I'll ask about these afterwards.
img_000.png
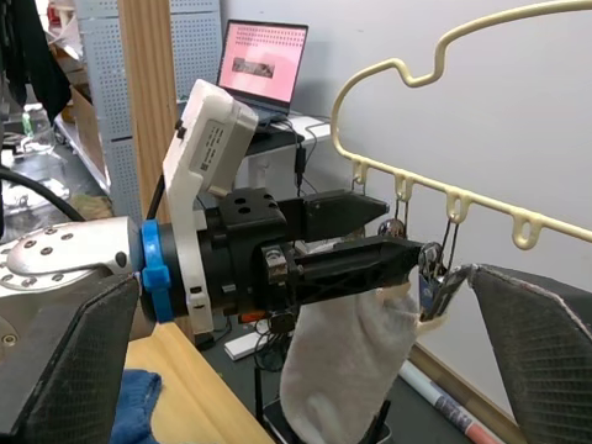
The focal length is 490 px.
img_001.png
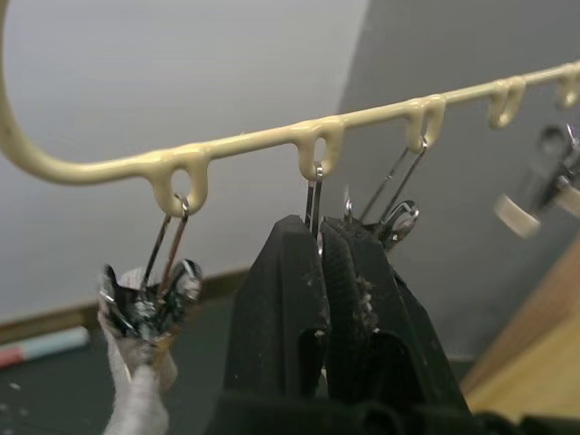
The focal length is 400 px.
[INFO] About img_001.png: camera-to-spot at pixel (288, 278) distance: 7.0 centimetres
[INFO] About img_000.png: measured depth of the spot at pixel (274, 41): 133.1 centimetres
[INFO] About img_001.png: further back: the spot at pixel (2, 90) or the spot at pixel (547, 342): The spot at pixel (547, 342)
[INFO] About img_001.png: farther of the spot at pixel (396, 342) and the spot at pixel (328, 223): The spot at pixel (328, 223)
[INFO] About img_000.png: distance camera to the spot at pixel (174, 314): 23.1 centimetres
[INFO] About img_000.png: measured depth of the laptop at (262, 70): 135.9 centimetres
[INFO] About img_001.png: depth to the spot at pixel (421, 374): 6.1 centimetres
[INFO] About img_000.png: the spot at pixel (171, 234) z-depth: 22.8 centimetres
